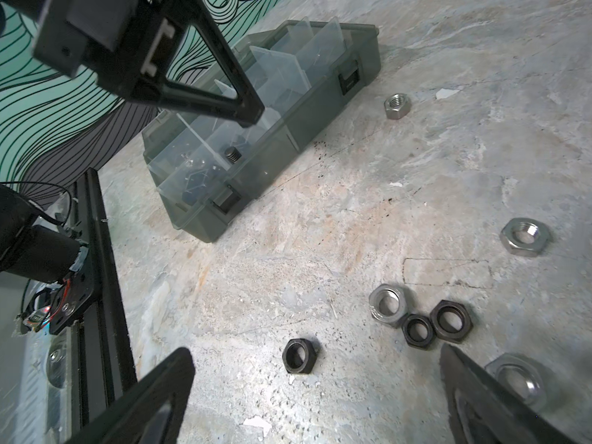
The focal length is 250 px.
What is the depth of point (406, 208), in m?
0.21
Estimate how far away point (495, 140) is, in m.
0.21
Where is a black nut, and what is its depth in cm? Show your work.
Pixel: (447, 333)
Endpoints: (437, 336), (464, 305)
Size in the image = √((464 - 437)² + (336 - 305)²) = 41 px
Actual size ≈ 2.3 cm
Depth = focal length · actual size / size in the image = 250 · 2.3 / 41 = 14.0 cm
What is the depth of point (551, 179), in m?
0.17
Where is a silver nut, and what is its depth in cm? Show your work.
Pixel: (524, 233)
Endpoints: (521, 255), (528, 218)
Size in the image = √((528 - 521)² + (255 - 218)²) = 38 px
Actual size ≈ 2.3 cm
Depth = focal length · actual size / size in the image = 250 · 2.3 / 38 = 15.1 cm
